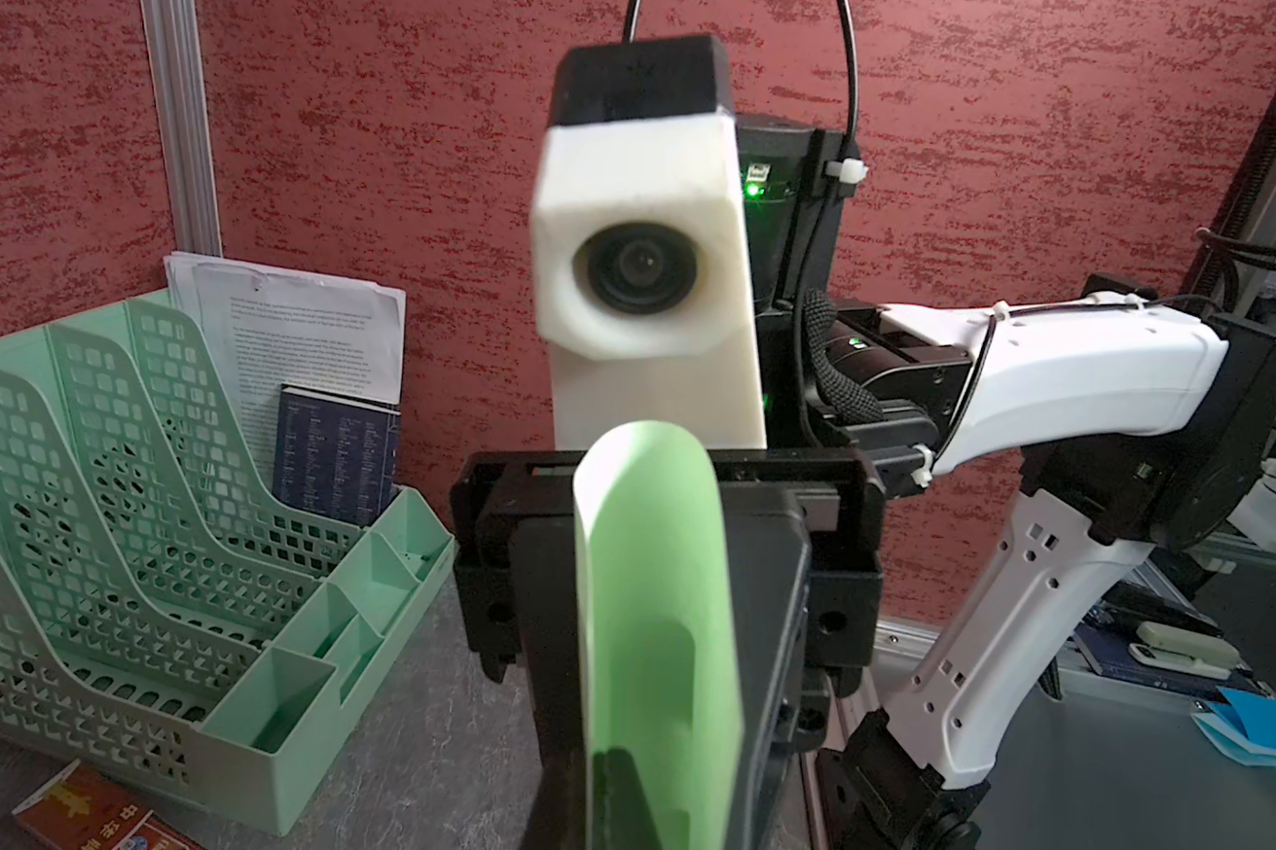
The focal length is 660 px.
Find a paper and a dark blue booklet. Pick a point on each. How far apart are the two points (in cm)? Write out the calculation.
Paper: pixel (313, 331), depth: about 70.1 cm
Dark blue booklet: pixel (339, 436), depth: about 70.9 cm
Offset in the image plane: about 10.8 cm
Depth offset = 70.9 - 70.1 = 0.8 cm
Distance = sqrt(offset in the image plane^2 + depth offset^2) = sqrt(10.8^2 + 0.8^2) = 10.8 cm
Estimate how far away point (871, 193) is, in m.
0.627
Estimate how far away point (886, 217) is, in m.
0.634
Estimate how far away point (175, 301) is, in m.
0.685
